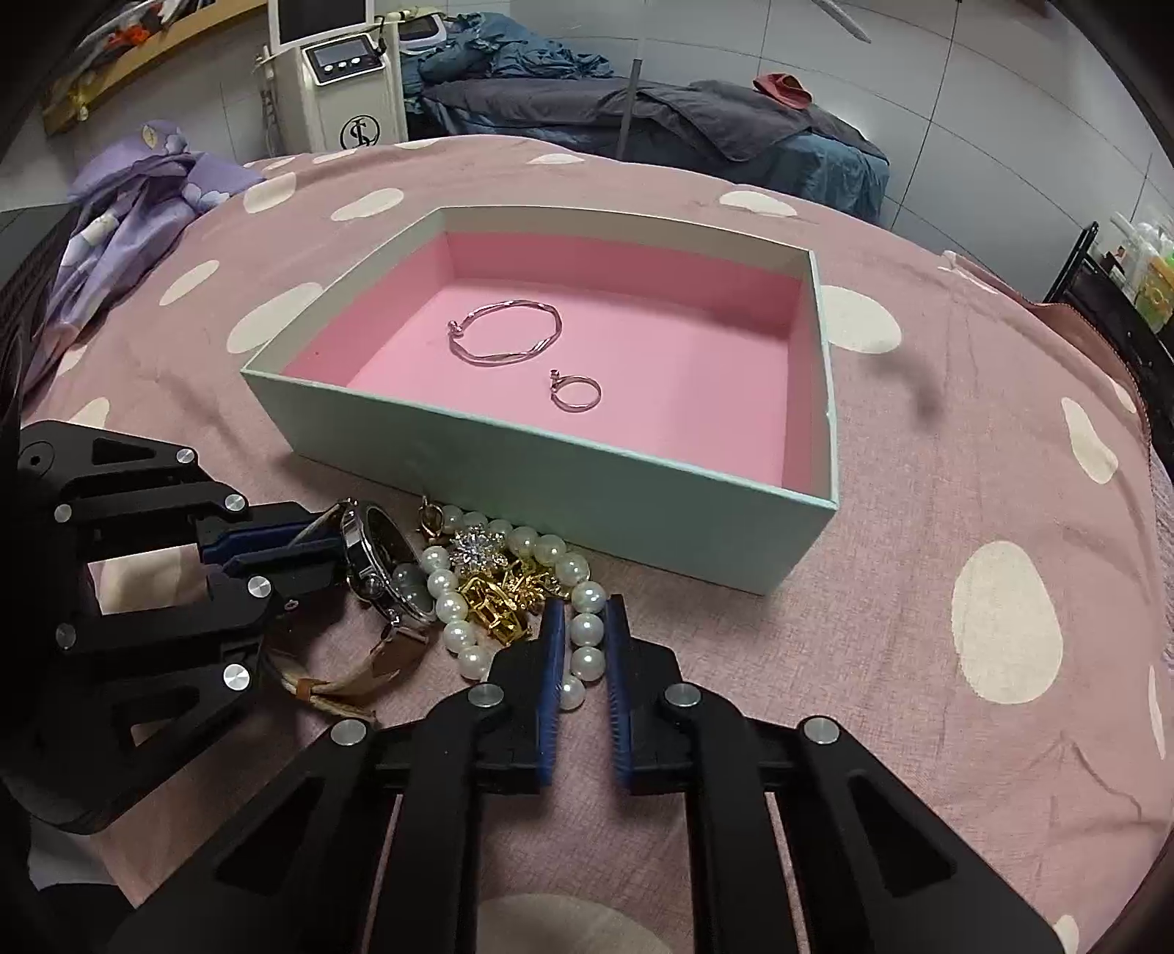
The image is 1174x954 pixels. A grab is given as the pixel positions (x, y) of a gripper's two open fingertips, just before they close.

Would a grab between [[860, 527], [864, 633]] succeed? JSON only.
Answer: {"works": false, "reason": "misses"}

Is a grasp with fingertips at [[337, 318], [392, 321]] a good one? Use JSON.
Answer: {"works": true}

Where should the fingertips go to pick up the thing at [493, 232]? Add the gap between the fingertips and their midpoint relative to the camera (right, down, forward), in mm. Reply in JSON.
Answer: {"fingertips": [[727, 434], [856, 484]], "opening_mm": 47, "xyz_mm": [66, -11, 131]}

